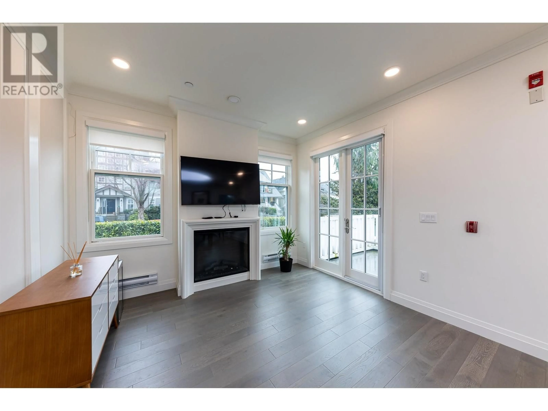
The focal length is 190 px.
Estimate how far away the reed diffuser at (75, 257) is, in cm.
164.0
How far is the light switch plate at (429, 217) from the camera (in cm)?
229.1
